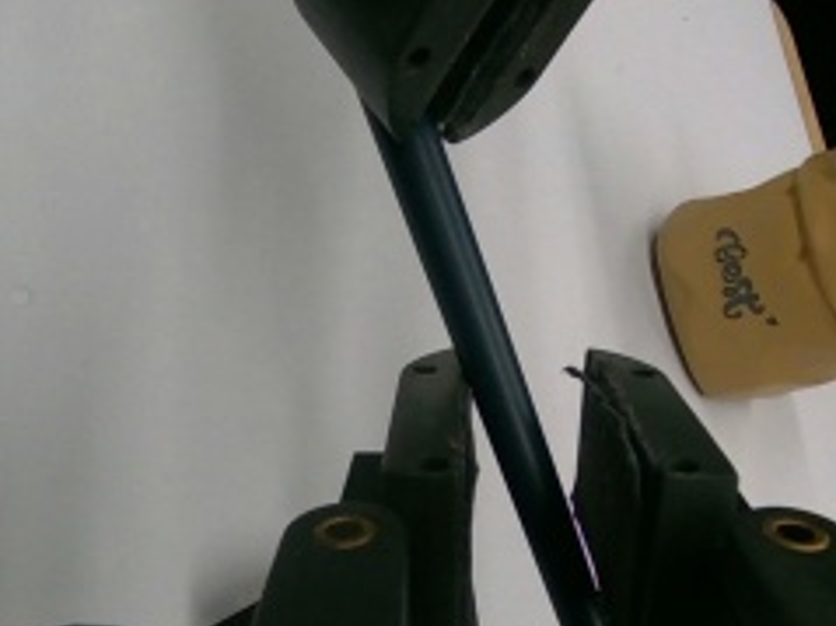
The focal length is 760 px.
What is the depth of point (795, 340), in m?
0.254
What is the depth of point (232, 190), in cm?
17.1
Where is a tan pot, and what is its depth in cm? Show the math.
Location: (802, 292)
Endpoints: (770, 184), (830, 378)
Size in pixels = √((830 - 770)² + (378 - 184)²) = 203 px
Actual size ≈ 7.0 cm
Depth = focal length × actual size / size in pixels = 760 × 7.0 / 203 = 26.2 cm
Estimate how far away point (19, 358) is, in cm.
13.1
